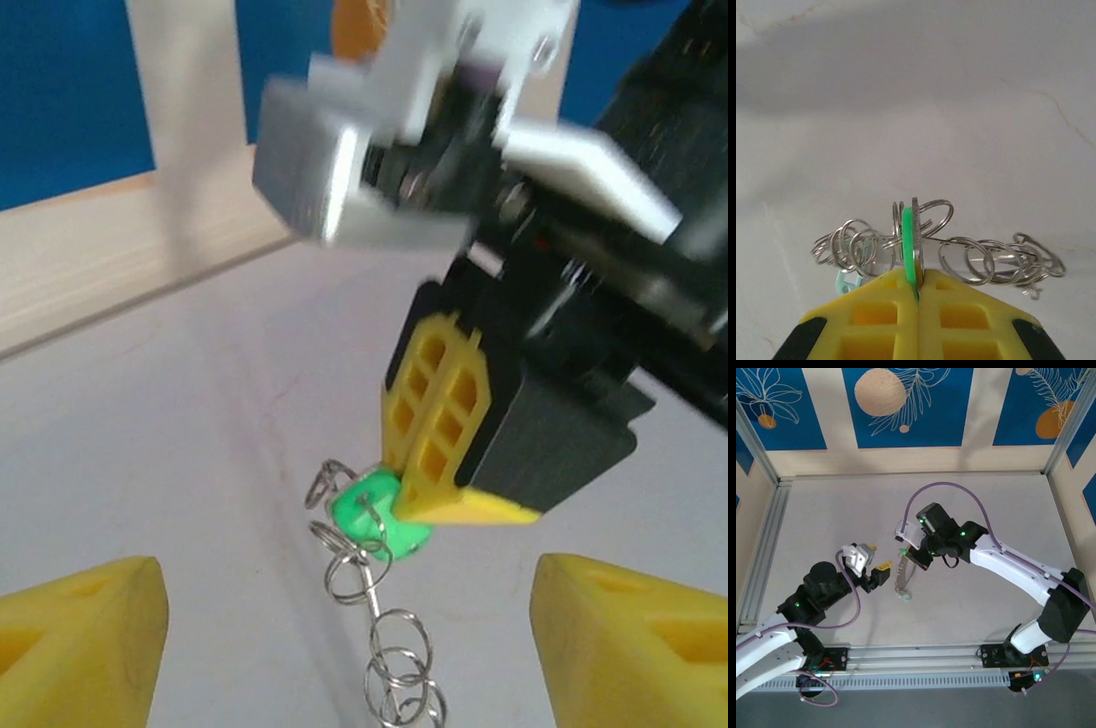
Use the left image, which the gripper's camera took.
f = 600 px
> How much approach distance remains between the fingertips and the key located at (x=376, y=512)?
That'd be 0.070 metres.
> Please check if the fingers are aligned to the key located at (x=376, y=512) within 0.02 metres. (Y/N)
N
